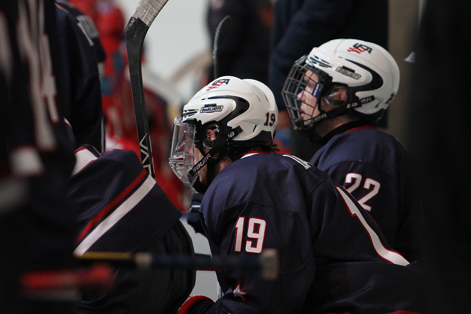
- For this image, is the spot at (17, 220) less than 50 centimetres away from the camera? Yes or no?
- no
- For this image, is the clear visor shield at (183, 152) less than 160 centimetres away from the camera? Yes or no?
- no
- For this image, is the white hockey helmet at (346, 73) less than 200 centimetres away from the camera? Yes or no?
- no
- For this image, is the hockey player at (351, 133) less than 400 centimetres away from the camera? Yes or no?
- yes
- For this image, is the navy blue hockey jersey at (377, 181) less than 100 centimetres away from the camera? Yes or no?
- no
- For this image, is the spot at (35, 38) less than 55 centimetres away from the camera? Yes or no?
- no
